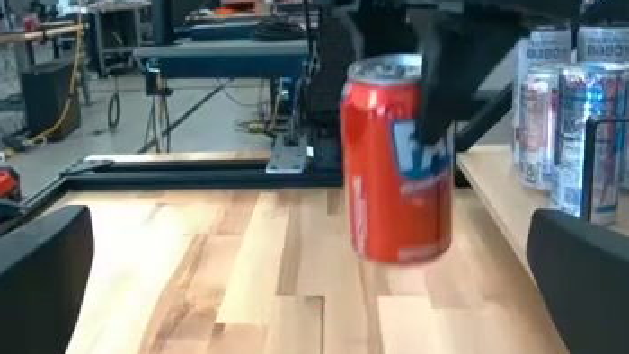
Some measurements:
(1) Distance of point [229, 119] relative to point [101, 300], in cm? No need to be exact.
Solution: 364 centimetres.
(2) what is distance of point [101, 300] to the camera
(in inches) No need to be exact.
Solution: 20 inches.
